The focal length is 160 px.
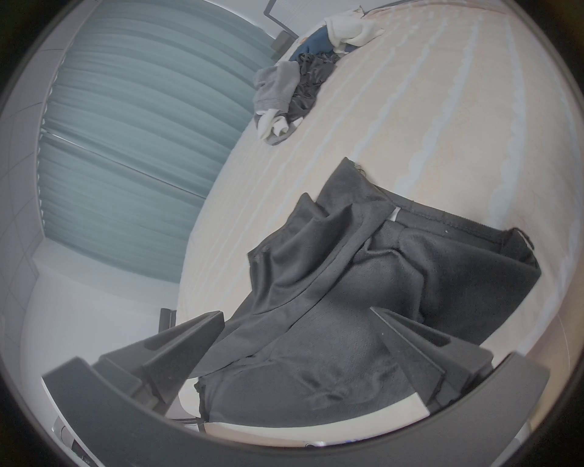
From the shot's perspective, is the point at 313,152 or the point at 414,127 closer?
the point at 414,127

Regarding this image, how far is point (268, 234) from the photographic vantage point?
0.26 meters

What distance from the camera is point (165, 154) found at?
1.15 metres

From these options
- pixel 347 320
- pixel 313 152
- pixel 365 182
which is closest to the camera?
pixel 347 320

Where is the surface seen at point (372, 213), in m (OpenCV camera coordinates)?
(0.070, -0.017, 0.127)

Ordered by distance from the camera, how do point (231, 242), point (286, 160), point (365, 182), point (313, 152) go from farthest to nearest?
point (231, 242)
point (286, 160)
point (313, 152)
point (365, 182)

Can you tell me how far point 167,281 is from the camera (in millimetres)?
2071

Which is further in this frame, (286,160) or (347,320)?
(286,160)

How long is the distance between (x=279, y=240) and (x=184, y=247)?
2.17m

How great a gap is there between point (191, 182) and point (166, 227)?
0.67 m

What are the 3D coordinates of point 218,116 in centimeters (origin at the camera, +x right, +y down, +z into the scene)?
(-65.6, -105.5, 114.1)

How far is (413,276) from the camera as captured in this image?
85 mm

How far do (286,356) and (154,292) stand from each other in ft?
8.95

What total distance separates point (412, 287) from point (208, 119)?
5.580 feet

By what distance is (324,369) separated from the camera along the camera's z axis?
10.3 cm

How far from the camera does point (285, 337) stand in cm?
14.8

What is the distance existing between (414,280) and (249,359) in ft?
0.70

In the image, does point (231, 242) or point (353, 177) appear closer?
point (353, 177)

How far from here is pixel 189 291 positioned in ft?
2.30

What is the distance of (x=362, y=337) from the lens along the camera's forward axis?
0.09m

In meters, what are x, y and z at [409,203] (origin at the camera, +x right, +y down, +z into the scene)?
(0.098, -0.024, 0.111)

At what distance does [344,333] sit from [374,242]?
0.07m

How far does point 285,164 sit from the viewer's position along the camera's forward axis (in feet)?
1.00
